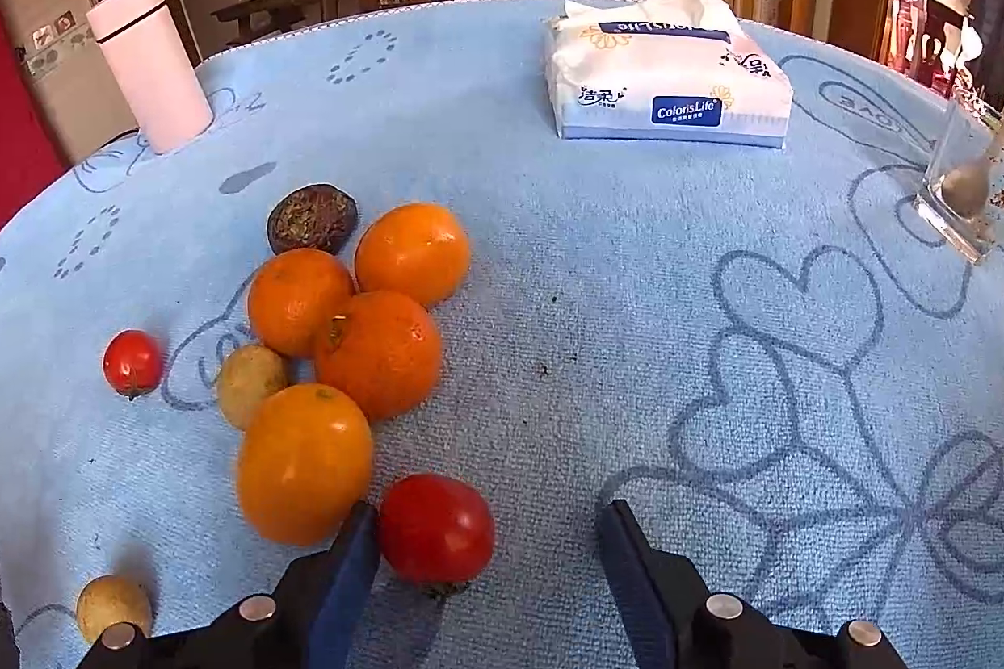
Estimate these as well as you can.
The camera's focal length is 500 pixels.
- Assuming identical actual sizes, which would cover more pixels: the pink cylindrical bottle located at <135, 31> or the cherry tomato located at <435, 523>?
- the cherry tomato
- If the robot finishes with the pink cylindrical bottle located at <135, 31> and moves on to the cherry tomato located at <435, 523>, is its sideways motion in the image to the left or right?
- right
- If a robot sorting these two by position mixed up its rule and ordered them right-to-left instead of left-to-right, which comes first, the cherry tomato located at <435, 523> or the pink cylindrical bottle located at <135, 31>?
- the cherry tomato
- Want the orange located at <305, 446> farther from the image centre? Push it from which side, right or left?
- right
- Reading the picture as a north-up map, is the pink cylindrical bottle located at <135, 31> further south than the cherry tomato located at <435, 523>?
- no
